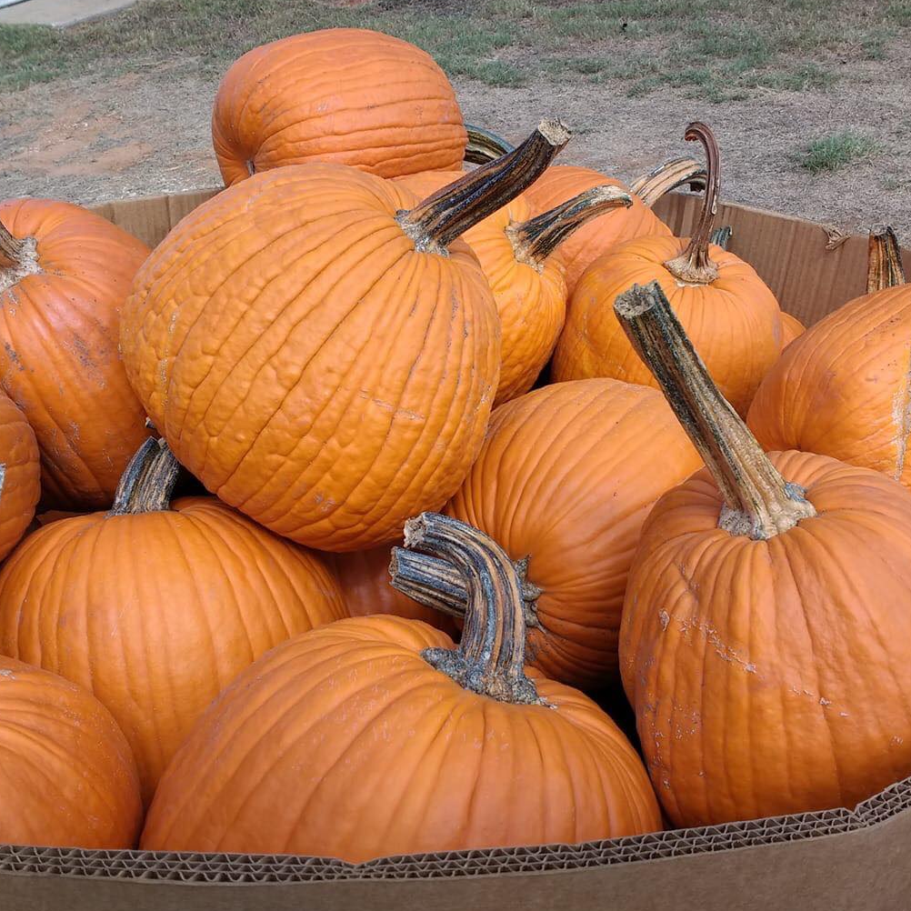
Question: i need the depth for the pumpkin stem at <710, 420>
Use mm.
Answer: Estimated at 969 millimetres.

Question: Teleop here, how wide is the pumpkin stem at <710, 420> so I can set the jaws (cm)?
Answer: Around 4 centimetres across.

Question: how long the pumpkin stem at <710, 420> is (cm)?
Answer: Roughly 20 centimetres.

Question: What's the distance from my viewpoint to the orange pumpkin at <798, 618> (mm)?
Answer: 932 millimetres from the camera.

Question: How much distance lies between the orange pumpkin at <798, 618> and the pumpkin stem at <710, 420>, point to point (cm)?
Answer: Close to 15 centimetres.

